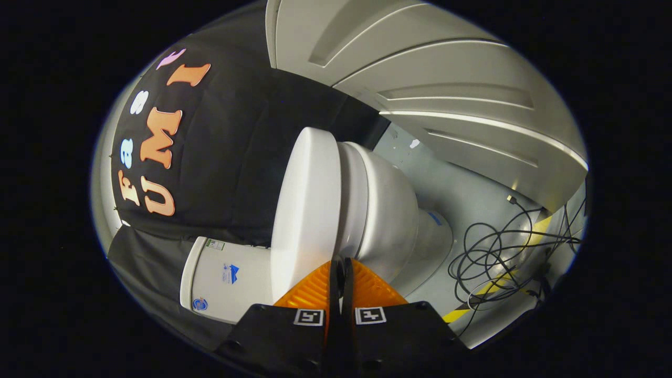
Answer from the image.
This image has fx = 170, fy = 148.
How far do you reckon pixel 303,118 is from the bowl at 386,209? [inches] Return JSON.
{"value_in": 37.8}
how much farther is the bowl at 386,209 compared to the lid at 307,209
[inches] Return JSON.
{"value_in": 0.8}
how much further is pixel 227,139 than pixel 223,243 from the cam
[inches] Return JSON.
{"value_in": 12.1}
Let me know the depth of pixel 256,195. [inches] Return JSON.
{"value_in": 44.0}
